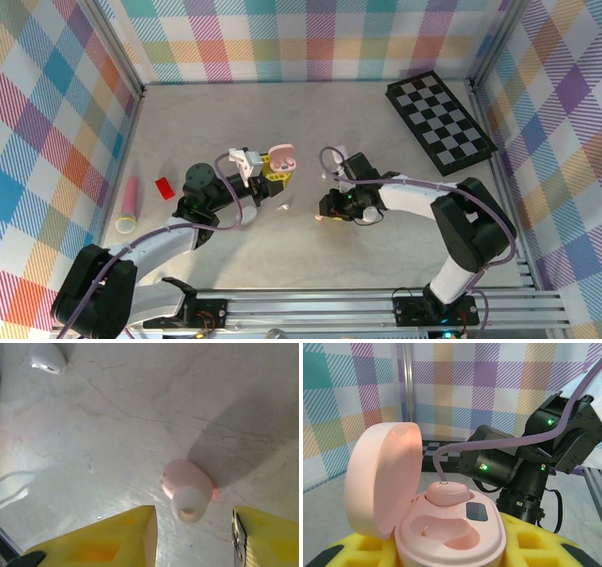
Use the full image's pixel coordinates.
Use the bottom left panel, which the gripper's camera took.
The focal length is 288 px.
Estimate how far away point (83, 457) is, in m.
0.166
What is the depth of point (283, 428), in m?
0.087
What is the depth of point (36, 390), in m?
0.179
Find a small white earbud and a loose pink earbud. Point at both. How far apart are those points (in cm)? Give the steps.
Small white earbud: at (47, 357), depth ≈ 14.3 cm
Loose pink earbud: at (188, 492), depth ≈ 9.8 cm
Offset in the image plane ≈ 8.9 cm
Depth offset = 14.3 − 9.8 = 4.5 cm
Straight-line distance = √(offset in the image plane² + depth offset²) = √(8.9² + 4.5²) = 10.0 cm
